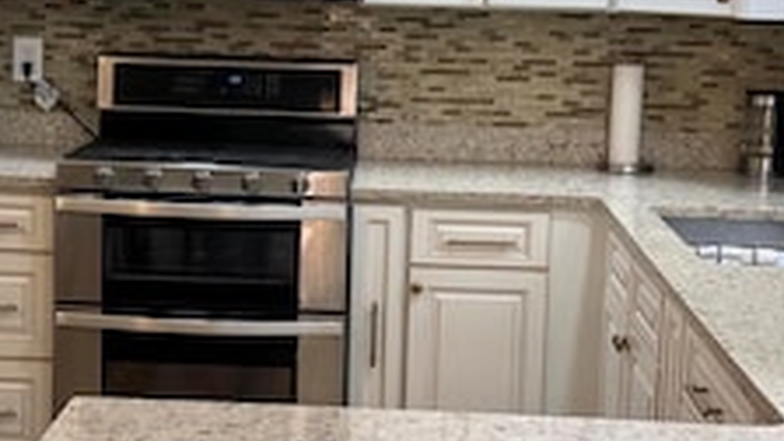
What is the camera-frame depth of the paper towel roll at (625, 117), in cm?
399.4
